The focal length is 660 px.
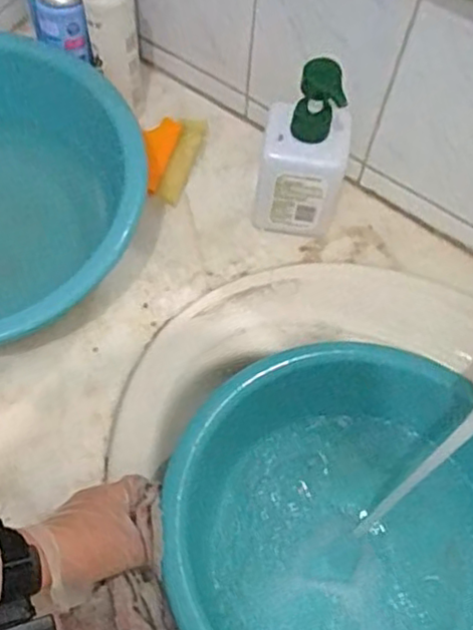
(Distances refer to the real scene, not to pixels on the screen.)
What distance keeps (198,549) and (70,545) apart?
0.521 feet

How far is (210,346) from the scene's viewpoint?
64.6cm

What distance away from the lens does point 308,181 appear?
64.9 centimetres

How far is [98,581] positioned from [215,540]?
0.462ft

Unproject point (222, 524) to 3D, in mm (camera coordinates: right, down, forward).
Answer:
(-13, 194, 588)

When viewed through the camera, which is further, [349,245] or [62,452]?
[349,245]

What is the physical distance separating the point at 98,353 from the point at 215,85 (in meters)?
0.346

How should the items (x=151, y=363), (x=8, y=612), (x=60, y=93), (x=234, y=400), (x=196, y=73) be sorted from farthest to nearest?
(x=196, y=73), (x=60, y=93), (x=151, y=363), (x=234, y=400), (x=8, y=612)

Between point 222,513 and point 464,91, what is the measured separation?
0.427m

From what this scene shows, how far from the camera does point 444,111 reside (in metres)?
0.645

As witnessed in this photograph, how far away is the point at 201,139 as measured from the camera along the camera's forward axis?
785 millimetres

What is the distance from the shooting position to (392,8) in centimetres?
60.3

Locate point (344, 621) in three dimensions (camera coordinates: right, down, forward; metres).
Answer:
(0.099, 0.279, 0.571)

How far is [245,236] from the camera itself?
0.726m

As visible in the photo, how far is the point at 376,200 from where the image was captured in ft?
2.489

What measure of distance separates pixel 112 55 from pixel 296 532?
0.506 m

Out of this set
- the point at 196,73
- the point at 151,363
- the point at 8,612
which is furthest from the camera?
the point at 196,73

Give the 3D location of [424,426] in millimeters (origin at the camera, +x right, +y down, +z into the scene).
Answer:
(181, 111, 642)

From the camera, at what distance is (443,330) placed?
0.663 metres

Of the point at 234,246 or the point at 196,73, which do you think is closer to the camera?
the point at 234,246

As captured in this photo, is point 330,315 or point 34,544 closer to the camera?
point 34,544

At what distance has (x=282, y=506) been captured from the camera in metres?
0.616

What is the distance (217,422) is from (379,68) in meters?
0.357
